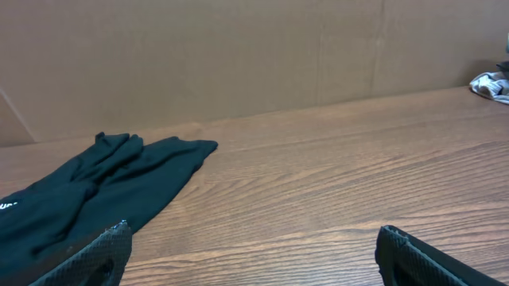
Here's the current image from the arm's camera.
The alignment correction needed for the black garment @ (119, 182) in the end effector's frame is 213 millimeters left and 161 millimeters down.
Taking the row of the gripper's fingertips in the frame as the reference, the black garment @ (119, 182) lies above it.
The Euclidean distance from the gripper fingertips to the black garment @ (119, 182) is 376 millimeters.
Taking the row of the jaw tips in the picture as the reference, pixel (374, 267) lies below it.
